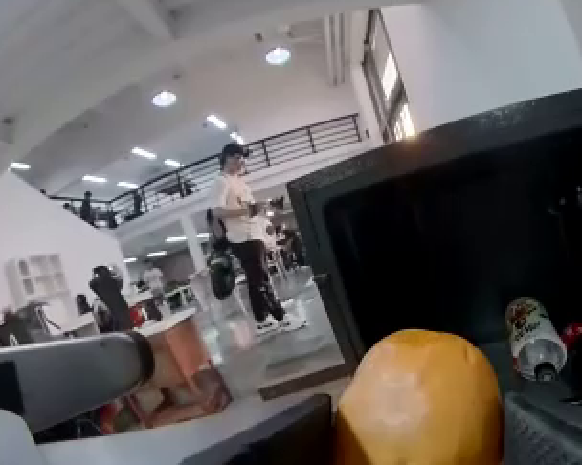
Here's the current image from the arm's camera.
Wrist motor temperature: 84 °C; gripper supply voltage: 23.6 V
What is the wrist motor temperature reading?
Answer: The wrist motor temperature is 84 °C.
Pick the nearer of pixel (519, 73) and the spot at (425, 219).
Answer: The spot at (425, 219).
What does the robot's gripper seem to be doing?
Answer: Holding a rounded orange-yellow object
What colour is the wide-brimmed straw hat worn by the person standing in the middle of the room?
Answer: It's a dark cap, not a straw hat
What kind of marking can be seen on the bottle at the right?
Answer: It has a pale label with dark lettering or print on it.
